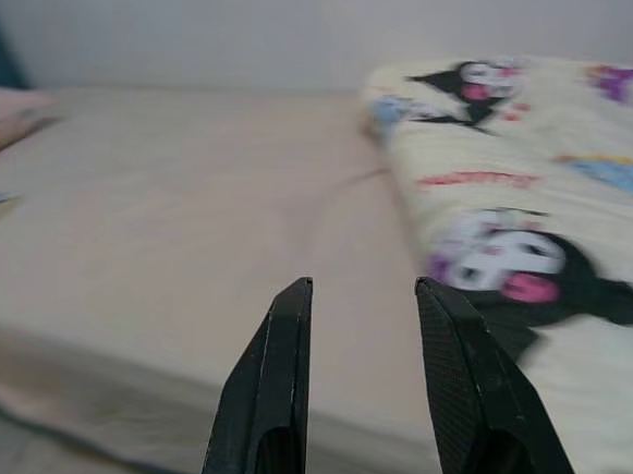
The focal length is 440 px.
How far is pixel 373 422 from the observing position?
0.445 m

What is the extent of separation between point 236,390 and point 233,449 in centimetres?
1.0

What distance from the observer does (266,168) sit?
88.4cm

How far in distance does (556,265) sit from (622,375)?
0.114 m

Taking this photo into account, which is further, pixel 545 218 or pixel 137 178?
pixel 137 178

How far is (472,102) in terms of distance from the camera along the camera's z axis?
0.865 metres

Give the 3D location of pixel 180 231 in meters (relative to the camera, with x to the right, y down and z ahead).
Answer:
(-0.237, -0.010, 0.776)

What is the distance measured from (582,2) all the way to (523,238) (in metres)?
0.706

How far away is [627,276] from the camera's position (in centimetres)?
40.0

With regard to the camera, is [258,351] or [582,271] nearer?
[258,351]

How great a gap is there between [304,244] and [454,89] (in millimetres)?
470

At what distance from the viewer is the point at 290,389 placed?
71 mm

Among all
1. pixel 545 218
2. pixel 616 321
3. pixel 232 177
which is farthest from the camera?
pixel 232 177

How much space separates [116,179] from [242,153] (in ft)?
0.867

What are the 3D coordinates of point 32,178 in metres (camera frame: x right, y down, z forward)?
(-0.618, -0.128, 0.972)

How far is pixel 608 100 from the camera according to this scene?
815mm

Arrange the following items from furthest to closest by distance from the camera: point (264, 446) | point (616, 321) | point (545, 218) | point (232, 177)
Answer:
point (232, 177)
point (545, 218)
point (616, 321)
point (264, 446)

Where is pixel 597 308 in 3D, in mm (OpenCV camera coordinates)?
(236, 60, 370)

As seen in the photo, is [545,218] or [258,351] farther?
[545,218]

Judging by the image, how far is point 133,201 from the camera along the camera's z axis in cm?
85.5

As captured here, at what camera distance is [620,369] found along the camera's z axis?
0.325 metres

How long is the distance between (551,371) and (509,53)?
82.6 centimetres

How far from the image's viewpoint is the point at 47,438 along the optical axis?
0.970 m
